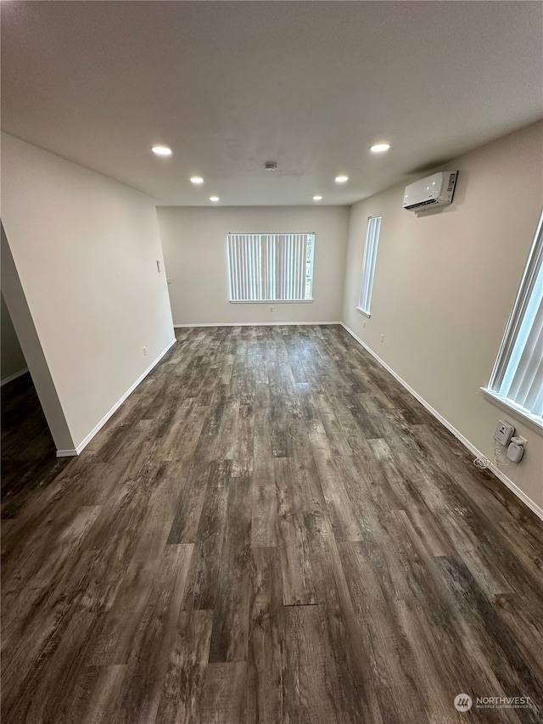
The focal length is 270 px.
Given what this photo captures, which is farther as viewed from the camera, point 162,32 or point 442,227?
point 442,227

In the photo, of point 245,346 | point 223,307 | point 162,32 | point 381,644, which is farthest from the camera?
point 223,307

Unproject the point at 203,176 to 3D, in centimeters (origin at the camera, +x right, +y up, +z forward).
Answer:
(-74, 200, 296)

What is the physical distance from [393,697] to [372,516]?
805 millimetres

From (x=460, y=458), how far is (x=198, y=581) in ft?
7.01

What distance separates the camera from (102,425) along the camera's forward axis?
2.73 meters

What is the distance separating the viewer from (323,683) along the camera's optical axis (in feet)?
3.55

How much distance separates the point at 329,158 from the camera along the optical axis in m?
2.38

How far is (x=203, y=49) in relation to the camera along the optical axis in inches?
41.6

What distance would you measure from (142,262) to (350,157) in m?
2.90

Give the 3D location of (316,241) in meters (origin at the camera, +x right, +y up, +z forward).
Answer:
(0.92, 2.50, 5.68)

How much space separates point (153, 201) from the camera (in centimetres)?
426

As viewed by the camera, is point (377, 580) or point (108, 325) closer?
point (377, 580)

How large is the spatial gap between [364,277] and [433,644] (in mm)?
4715

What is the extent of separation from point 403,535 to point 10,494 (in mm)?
2669

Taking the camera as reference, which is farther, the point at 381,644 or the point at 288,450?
the point at 288,450

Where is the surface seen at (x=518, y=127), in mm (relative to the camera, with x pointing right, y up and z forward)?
(1595, 1510, 1768)

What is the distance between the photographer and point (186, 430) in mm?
2660

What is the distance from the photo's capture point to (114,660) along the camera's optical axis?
1.15m

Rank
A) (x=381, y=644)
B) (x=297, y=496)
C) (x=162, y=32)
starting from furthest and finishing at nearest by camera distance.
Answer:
(x=297, y=496)
(x=381, y=644)
(x=162, y=32)

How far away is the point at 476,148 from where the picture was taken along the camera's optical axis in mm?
2158

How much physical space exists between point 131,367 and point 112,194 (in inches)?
77.7

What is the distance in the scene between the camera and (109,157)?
2301 millimetres
